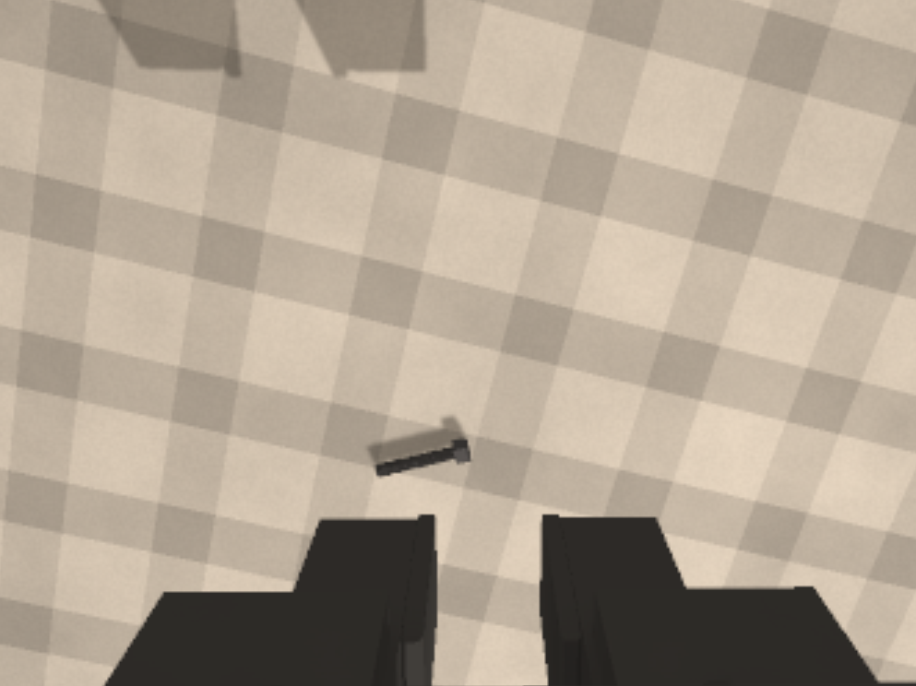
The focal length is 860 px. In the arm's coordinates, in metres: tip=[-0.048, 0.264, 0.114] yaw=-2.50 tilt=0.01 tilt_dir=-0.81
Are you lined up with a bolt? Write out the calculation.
Bolt: at (427, 457)
Going straight down, the gripper lands at: (486, 420)
Offset right in the picture: about -0.013 m
Offset up in the picture: about -0.007 m
Picture right, in the arm's axes = (cos(yaw), sin(yaw)) = (cos(-2.50), sin(-2.50)) = (-0.801, -0.598)
Picture up, in the arm's axes = (-sin(yaw), cos(yaw)) = (0.598, -0.801)
Move = offset right * picture right + offset up * picture up = -0.013 * (-0.801, -0.598) + (-0.007) * (0.598, -0.801) = (0.006, 0.013) m
Goal = tip + move = (-0.048, 0.264) + (0.006, 0.013) = (-0.042, 0.277) m
Length of the move = sqrt(0.006^2 + 0.013^2) = 0.014 m
Lined up (within 0.02 m)? 0.014 < 0.02, so yes
